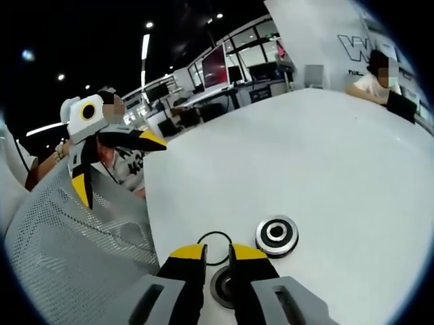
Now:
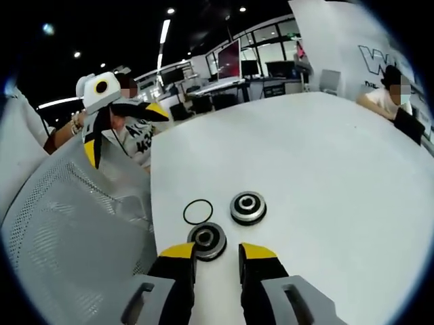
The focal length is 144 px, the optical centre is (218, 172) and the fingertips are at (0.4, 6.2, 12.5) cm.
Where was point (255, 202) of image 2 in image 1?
[285, 228]
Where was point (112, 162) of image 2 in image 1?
[103, 195]
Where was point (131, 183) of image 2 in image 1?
[124, 213]
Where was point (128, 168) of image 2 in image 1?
[120, 197]
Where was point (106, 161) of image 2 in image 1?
[97, 195]
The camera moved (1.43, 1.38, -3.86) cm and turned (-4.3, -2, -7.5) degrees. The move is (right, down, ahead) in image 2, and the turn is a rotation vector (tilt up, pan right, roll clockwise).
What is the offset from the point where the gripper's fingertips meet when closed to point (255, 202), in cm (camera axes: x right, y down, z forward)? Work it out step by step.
Match in image 1: (285, 228)
Lens distortion: too large to triangulate
Depth by eye ≈ 16.1 cm
Right of the camera ≈ 4.4 cm
Down from the camera ≈ 3.5 cm
From the fingertips = (right, down, depth) − fingertips = (4.4, 3.5, 16.1) − (0.4, 6.2, 12.5) = (4.0, -2.7, 3.6) cm
Would closing now pinch that exact spot? no
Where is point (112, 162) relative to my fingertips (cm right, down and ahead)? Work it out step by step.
Match in image 1: (103, 195)
Lens distortion: too large to triangulate
Depth by eye ≈ 23.9 cm
Right of the camera ≈ -21.9 cm
Down from the camera ≈ -2.1 cm
From the fingertips = (right, down, depth) − fingertips = (-21.9, -2.1, 23.9) − (0.4, 6.2, 12.5) = (-22.3, -8.3, 11.4) cm
Would closing now pinch that exact spot? no
